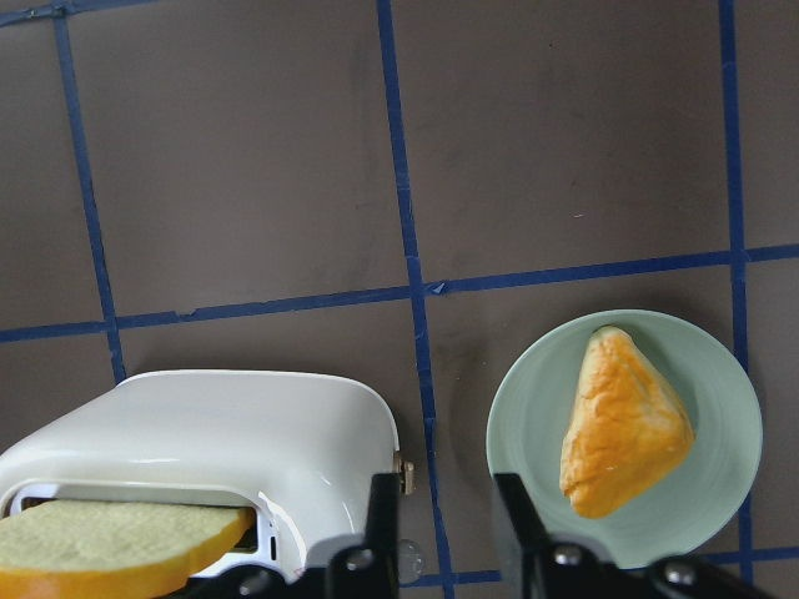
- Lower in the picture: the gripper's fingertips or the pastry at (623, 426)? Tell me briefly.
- In the picture, the gripper's fingertips appear lower than the pastry at (623, 426).
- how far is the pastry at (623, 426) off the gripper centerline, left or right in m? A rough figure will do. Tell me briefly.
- Roughly 0.14 m right.
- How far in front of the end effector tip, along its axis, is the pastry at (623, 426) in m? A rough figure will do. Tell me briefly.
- Roughly 0.23 m ahead of the tips.
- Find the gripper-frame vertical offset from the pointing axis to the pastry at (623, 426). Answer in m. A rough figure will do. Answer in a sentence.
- The gripper should go 0.05 m down.
